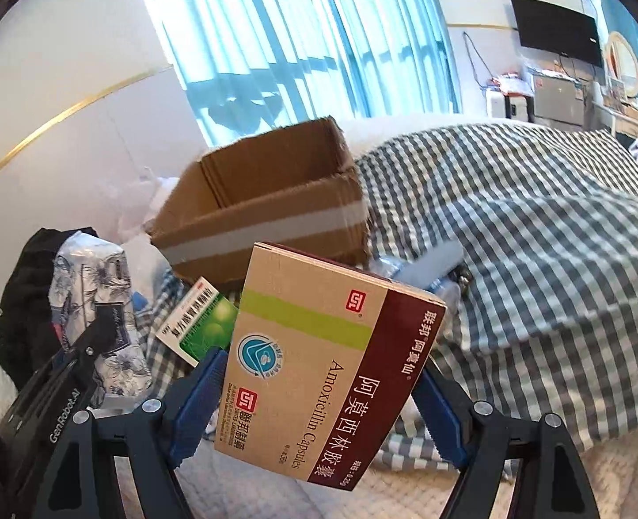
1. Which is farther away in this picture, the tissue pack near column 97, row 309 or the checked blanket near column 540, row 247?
the checked blanket
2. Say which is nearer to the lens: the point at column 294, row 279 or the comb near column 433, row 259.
the point at column 294, row 279
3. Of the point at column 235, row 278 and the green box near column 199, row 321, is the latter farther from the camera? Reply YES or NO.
NO
